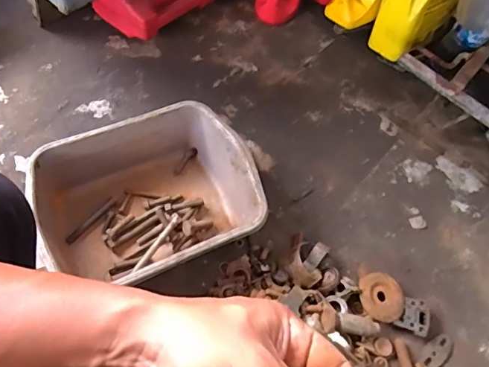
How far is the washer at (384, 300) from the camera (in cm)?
68.7
